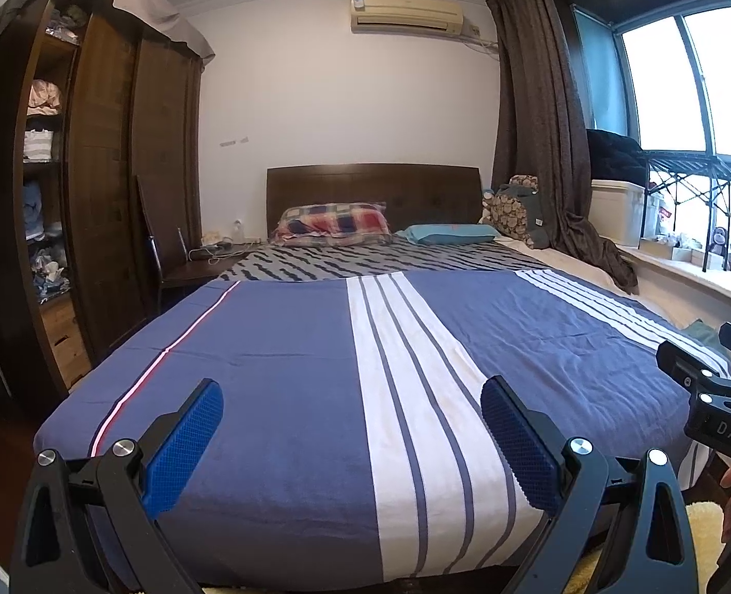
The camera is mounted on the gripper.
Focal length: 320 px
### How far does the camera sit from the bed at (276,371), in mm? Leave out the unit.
515

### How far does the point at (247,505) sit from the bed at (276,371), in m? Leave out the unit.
0.268

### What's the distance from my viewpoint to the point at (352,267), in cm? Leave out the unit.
127.2

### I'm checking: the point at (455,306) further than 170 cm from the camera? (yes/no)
No

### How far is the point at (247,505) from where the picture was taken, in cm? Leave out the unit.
26.5

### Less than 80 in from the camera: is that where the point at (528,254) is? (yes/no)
Yes

